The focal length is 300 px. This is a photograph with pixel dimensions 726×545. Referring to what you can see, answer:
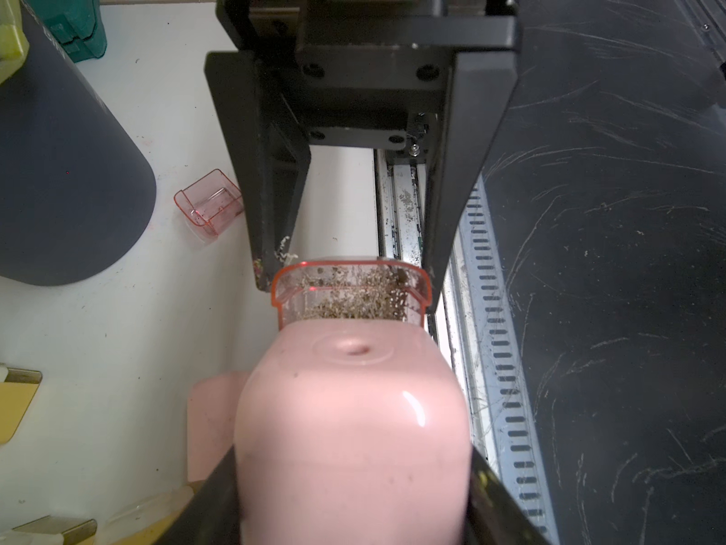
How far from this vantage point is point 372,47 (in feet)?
0.325

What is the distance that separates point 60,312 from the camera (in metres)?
0.314

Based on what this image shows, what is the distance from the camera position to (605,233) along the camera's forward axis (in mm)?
360

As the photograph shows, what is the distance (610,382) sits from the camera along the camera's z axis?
11.85 inches

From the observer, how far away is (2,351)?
0.299 metres

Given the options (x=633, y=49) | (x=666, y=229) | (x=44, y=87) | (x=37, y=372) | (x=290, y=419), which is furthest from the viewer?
(x=633, y=49)

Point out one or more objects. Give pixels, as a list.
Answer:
- tray [349, 293]

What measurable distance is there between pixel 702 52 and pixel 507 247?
1.532 ft

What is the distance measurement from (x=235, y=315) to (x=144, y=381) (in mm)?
102

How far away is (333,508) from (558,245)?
37.7 cm

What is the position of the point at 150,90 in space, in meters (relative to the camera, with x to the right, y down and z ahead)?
(-0.309, -0.249, 0.431)

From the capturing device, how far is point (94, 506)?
0.255m

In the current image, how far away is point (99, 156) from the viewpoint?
0.900 ft

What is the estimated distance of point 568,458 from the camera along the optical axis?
0.277m

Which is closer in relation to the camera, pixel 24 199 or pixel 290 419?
pixel 290 419

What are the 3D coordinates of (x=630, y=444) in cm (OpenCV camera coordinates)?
(24.2, 14.6, 28.2)

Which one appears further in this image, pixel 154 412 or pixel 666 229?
pixel 666 229

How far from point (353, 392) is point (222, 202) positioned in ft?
1.187
